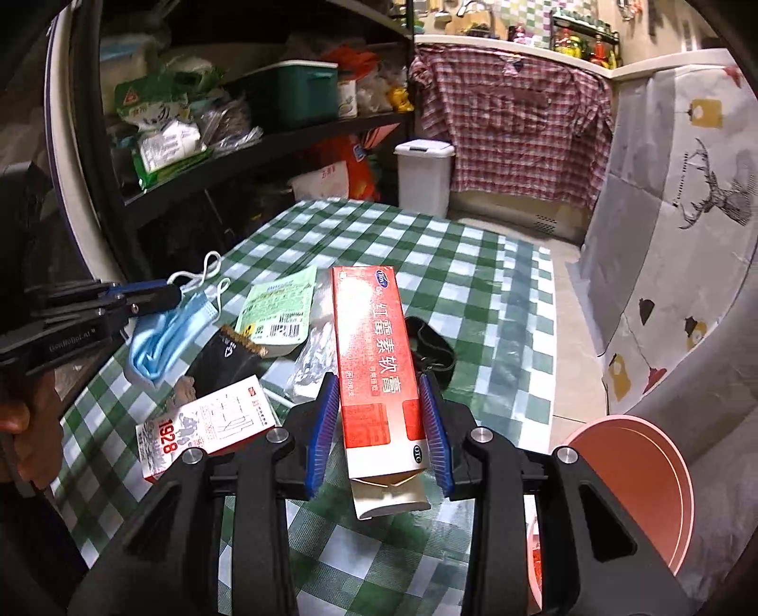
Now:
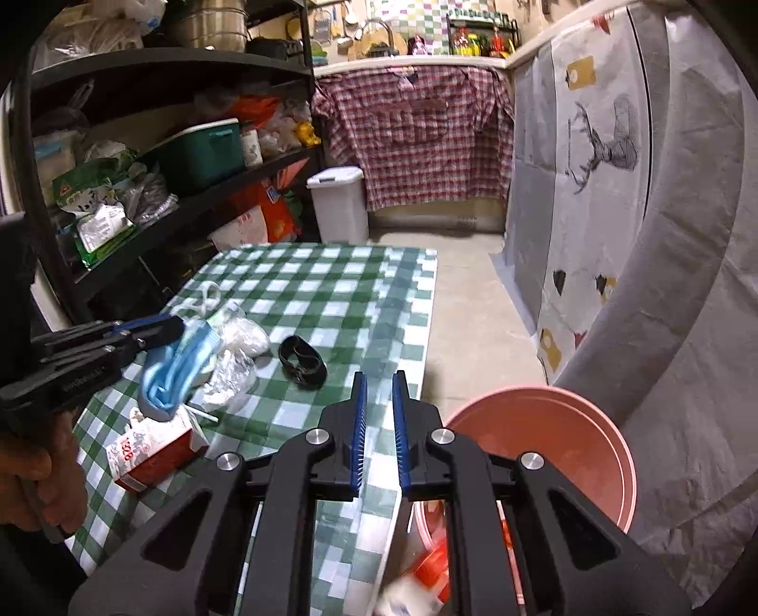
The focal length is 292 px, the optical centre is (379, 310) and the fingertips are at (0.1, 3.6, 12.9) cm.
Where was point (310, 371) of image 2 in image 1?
[444, 367]
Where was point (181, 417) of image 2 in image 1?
[259, 404]
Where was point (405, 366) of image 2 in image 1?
[536, 377]
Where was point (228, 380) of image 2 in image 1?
[327, 363]
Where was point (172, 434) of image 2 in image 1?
[242, 427]
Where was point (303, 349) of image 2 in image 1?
[430, 338]
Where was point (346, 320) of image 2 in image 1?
[468, 309]
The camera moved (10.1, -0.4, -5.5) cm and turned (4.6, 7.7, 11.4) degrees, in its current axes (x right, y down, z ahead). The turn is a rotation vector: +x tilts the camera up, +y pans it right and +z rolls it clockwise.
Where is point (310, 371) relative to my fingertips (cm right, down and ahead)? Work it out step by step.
In image 1: (444, 367)
Lens distortion: small
With the camera's turn undone = (444, 367) rotated by (-4.6, -7.7, -11.4) degrees = (417, 380)
Parallax in x = 417 - 310 = 107 px
Pixels from centre = 417 - 379 = 38 px
Depth = (focal length * move right - pixels from centre * move ahead) / parallax = (292 * 10.1 - 38 * (-5.5)) / 107 = (2949.2 - (-209)) / 107 = 3158.2 / 107 = 29.5 cm
Right of the camera ~ -7.2 cm
Down from the camera ~ 6.3 cm
Offset = (right, down, depth) - fingertips = (-7.2, 6.3, 29.5) - (0.1, 3.6, 12.9) = (-7.3, 2.7, 16.6) cm
If I closed now, would that point be between the fingertips? no
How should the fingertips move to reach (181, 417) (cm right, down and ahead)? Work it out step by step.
In image 1: (259, 404)
Lens distortion: too large to triangulate
Depth by eye ~ 22.1 cm
Right of the camera ~ -19.2 cm
Down from the camera ~ 10.4 cm
Offset = (right, down, depth) - fingertips = (-19.2, 10.4, 22.1) - (0.1, 3.6, 12.9) = (-19.3, 6.8, 9.2) cm
If I closed now, would that point be between the fingertips? no
